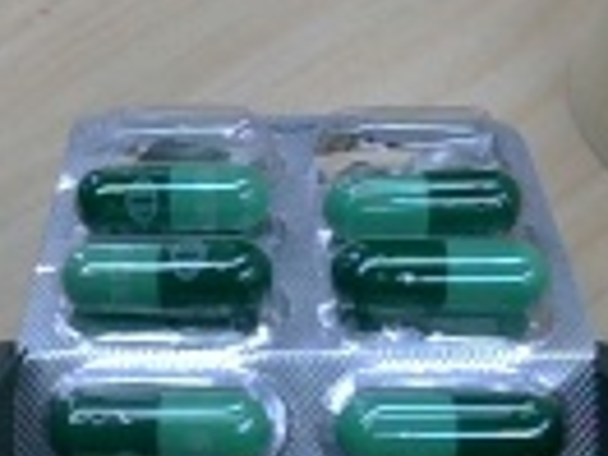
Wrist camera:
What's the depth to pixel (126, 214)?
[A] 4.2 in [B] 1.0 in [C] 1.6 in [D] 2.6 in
A

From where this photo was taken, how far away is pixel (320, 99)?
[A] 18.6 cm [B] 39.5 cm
A

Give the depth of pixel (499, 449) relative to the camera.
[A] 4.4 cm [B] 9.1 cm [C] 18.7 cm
B

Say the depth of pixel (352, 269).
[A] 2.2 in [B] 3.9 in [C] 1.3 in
B

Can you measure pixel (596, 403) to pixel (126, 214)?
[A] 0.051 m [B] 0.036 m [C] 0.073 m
A

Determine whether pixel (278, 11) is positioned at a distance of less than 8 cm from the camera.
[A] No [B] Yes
A

